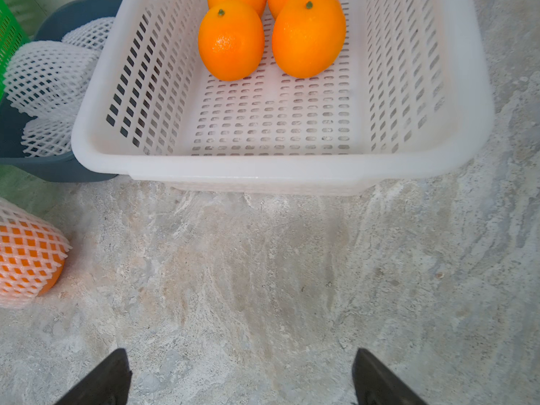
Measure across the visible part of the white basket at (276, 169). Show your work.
Real size ~ 26.8 cm
Edges: (86, 92), (491, 92)
Size in pixels = 491 - 86 = 405 px
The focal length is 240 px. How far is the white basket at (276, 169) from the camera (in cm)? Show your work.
Distance = focal length * real size / size in pixels = 240 * 26.8 / 405 = 15.9 cm
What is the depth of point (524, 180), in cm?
20.8
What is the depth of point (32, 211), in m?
0.321
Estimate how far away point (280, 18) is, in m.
0.257
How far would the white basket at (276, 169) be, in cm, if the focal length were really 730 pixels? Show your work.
Distance = focal length * real size / size in pixels = 730 * 26.8 / 405 = 48.3 cm
